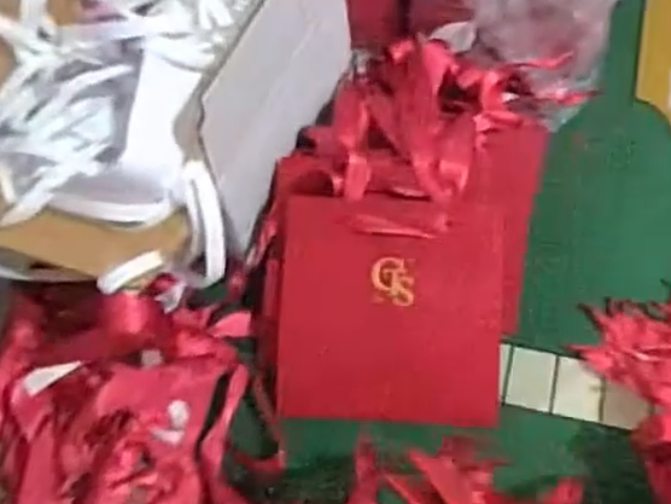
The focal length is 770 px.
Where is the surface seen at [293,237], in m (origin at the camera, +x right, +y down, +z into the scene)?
(-0.024, -0.011, 0.501)

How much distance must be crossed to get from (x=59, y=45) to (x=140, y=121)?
0.110 m

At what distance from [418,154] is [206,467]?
0.759ft

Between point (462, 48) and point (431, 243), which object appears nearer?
point (431, 243)

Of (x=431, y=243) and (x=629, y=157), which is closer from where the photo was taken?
(x=431, y=243)

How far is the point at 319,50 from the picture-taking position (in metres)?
0.544

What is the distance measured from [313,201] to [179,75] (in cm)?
11.4

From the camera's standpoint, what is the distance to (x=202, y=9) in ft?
1.607

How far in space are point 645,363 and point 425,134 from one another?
0.208 meters

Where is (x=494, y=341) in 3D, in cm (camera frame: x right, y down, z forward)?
(10.2, 5.5, 48.0)

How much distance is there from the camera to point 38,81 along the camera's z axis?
0.474 metres

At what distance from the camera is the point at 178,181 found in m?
0.440

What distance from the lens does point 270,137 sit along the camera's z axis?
52.5 cm

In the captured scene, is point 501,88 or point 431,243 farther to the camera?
point 501,88

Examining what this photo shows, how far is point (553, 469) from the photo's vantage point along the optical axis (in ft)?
1.544

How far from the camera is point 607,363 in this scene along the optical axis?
490mm

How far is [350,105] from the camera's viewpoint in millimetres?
555

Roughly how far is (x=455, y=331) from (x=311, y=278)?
98mm

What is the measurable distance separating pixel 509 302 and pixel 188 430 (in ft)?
0.711

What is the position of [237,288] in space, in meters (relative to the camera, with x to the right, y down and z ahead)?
(-0.064, 0.023, 0.548)

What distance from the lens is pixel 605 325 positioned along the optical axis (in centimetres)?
50.3
